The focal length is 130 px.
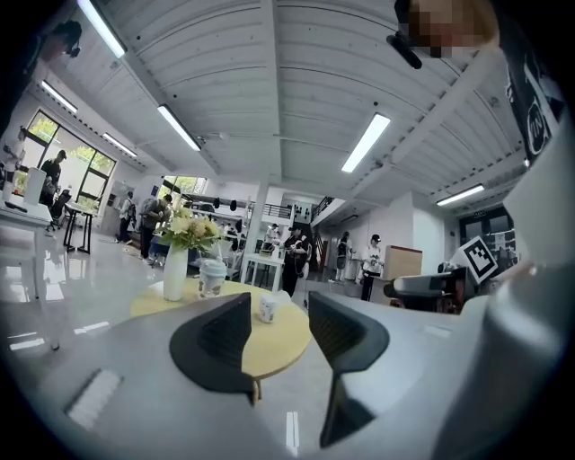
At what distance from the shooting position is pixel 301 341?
294 millimetres

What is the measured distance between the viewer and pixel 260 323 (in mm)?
356

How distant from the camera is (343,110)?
1428mm

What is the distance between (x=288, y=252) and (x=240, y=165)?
260.0 centimetres

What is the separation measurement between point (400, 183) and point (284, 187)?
3.001 meters

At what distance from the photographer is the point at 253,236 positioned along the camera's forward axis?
322.3cm

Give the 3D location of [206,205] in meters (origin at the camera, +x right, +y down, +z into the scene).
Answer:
(-1.923, -0.561, 3.054)

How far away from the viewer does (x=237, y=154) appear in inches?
112.66

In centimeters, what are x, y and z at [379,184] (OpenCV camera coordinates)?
(243.2, -110.3, 292.5)

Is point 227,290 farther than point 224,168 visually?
No

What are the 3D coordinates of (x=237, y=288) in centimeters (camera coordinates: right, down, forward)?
(-23.3, 30.8, 62.7)

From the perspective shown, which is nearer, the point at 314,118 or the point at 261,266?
the point at 314,118

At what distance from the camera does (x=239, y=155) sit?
9.522 ft

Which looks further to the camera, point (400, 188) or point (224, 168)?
point (224, 168)

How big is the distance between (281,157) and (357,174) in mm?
1797

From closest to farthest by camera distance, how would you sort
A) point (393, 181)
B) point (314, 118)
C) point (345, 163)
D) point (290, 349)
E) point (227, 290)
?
point (290, 349) < point (227, 290) < point (314, 118) < point (345, 163) < point (393, 181)

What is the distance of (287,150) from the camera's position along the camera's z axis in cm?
255.2

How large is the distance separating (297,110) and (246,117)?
0.842 metres

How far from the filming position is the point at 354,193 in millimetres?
3510

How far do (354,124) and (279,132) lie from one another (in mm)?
1170

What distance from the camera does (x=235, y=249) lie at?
2721 mm

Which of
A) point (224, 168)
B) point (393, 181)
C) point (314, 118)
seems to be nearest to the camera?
point (314, 118)

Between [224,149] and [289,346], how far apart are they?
349.3cm
